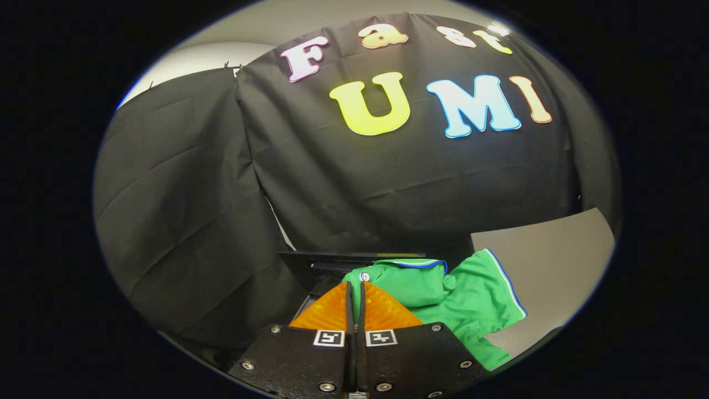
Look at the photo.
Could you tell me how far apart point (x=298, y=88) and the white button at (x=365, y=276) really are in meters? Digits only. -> 0.888
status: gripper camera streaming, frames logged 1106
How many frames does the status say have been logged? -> 1106 frames
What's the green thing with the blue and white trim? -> It looks like a piece of clothing, probably a shirt.
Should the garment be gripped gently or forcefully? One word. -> Gently
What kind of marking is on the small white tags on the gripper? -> Each tag has a black-and-white square fiducial pattern, like an ArUco marker.
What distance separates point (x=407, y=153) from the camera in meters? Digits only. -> 0.701
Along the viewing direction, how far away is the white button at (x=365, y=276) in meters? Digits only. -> 0.150
